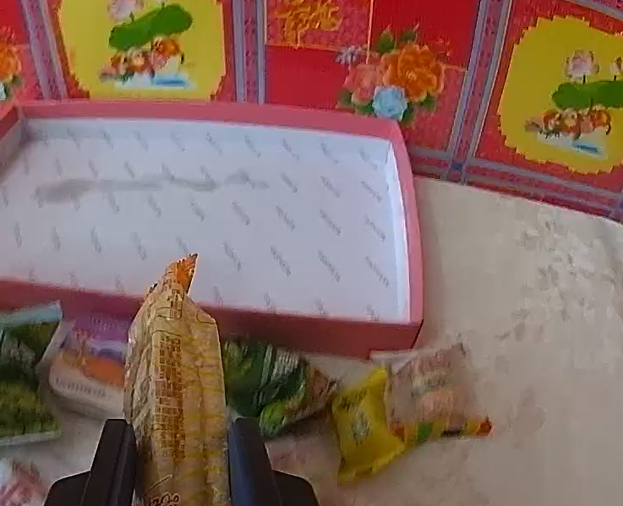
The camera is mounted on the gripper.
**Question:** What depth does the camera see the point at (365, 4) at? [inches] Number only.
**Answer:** 11.5

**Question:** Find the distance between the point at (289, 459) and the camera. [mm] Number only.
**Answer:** 183

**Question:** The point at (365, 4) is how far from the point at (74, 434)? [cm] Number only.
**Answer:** 28.3

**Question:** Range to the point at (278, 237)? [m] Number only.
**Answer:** 0.295

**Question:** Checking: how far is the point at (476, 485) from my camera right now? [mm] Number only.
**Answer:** 202

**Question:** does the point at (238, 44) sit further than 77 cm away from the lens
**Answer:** no

